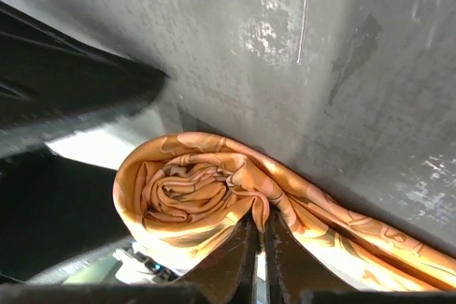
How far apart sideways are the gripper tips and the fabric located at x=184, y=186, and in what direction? 2.8 cm left or so.
